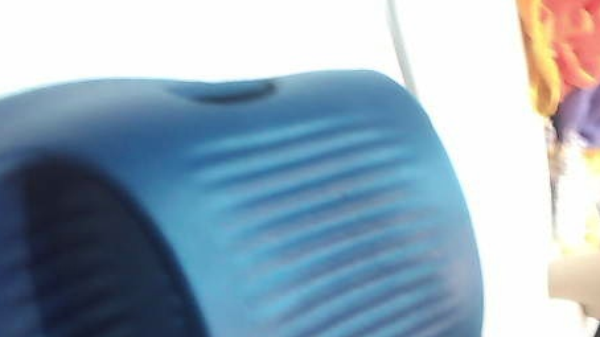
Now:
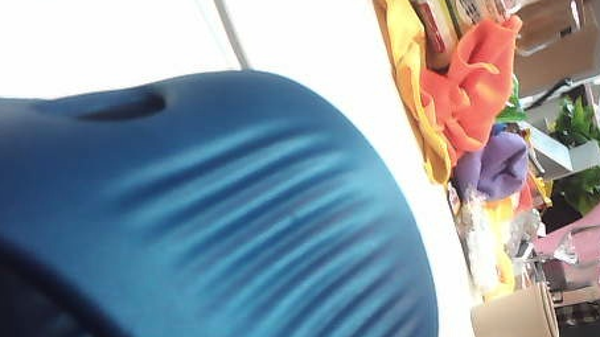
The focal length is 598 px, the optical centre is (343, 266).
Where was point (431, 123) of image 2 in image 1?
[545, 44]
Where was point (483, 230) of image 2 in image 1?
[575, 179]
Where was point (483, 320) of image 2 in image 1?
[560, 275]
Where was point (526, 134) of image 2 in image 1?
out of view
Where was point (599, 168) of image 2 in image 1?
out of view
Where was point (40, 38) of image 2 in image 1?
out of view
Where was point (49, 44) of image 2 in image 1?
out of view
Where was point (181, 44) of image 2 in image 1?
out of view
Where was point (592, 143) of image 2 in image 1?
out of view
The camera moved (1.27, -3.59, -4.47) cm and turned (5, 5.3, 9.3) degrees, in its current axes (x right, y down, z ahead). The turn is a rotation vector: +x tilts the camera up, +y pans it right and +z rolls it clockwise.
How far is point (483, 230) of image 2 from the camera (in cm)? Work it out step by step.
In image 1: (575, 179)
Lens distortion: small
Corrected for the turn = (575, 179) rotated by (-5, -5.3, -9.3) degrees = (499, 203)
Disparity in y = 203 - 230 = -27 px
Pixels from centre = 203 - 266 = -63 px
Depth = (focal length * move down - pixels from centre * move ahead) / disparity = (598 * (-3.59) - (-63) * (-4.47)) / (-27) = (-2146.82 - 281.61) / (-27) = -2428.43 / (-27) = 89.9 cm
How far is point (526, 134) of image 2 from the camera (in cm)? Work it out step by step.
In image 1: out of view, so can't triangulate
Depth by eye ~ 117.6 cm
